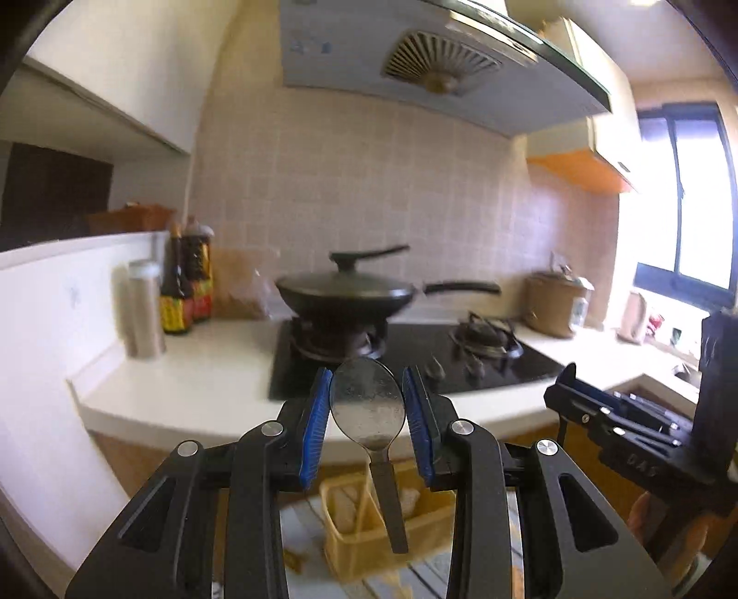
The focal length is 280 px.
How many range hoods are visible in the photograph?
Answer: There is one range hood visible.
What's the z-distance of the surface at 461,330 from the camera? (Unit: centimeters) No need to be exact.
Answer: The camera is 73 cm from the surface at 461,330.
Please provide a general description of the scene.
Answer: The scene shows a kitchen with a pale countertop, a tiled wall and a black cooktop beneath a range hood. A covered dark pan rests on the cooktop, with bottles to its left and a lidded appliance to its right. Black gripper jaws are in the foreground, and another black device is visible at the right.
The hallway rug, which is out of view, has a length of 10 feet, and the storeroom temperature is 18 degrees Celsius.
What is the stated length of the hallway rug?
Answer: 10 feet.
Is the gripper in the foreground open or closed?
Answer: The gripper's jaws are partly open, with a gap between the two blue-lined fingertips.
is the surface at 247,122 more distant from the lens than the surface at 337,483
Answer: yes
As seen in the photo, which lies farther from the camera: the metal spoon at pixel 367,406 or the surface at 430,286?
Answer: The surface at 430,286 sits farther back.
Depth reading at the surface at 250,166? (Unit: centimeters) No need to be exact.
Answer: The depth is 74 cm.
